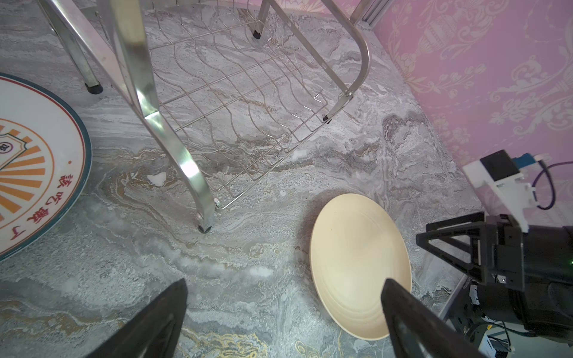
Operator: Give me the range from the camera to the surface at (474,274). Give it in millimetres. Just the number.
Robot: 245
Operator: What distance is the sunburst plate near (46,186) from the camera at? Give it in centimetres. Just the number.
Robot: 21.1
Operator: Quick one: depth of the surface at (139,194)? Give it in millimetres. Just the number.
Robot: 248
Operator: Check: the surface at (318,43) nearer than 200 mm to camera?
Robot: nope
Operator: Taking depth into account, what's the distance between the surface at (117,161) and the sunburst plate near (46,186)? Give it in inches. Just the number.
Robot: 2.5
